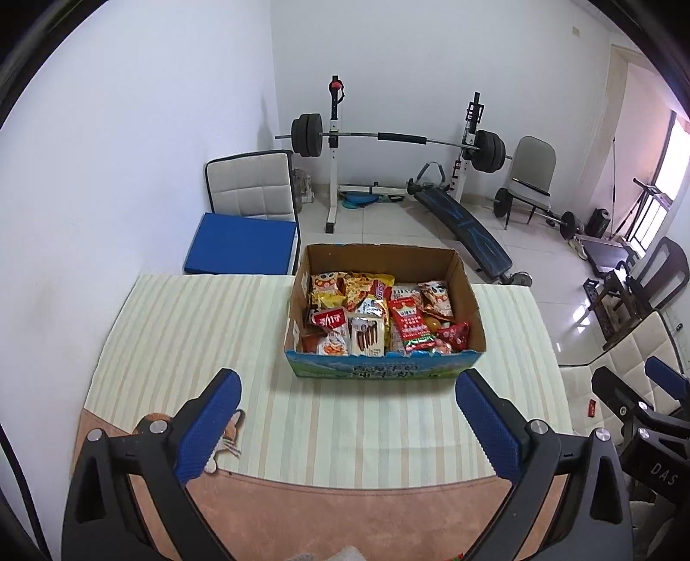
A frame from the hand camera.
Q: What's the depth of the barbell rack at [395, 138] in this frame? Answer in a sentence.
A: Relative to the camera, the barbell rack at [395, 138] sits at a depth of 164.7 cm.
Q: depth from camera for the white padded chair at [252, 185]
Answer in a sentence.
A: Along the camera's viewing axis, the white padded chair at [252, 185] is 104.2 cm out.
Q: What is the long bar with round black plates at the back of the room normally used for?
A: Lifting weights
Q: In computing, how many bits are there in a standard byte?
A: Eight
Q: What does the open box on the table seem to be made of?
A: Cardboard
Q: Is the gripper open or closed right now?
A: The gripper is open.
